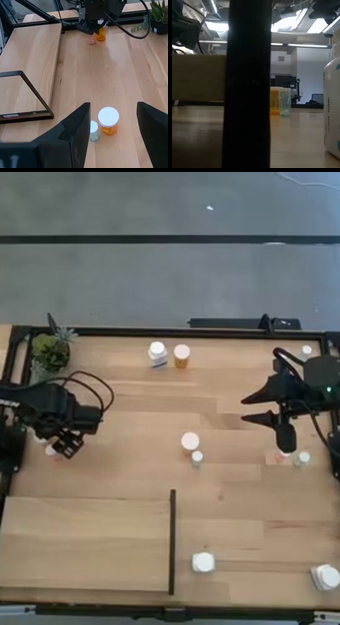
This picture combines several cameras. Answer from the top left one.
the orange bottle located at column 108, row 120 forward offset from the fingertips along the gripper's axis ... 175 mm
